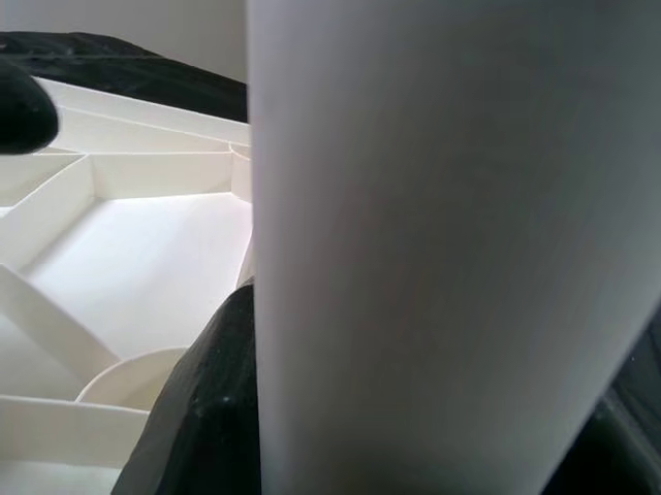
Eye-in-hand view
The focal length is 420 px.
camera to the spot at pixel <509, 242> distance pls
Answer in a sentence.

I'd say 47 mm.

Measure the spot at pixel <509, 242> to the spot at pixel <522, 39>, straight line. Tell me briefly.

Around 21 mm, point to point.

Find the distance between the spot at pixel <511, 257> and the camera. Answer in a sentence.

It's about 47 mm away.

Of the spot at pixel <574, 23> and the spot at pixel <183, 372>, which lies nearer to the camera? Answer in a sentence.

The spot at pixel <574, 23> is closer to the camera.

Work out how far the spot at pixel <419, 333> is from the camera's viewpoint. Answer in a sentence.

The depth is 52 mm.

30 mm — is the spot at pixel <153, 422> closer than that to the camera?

No.

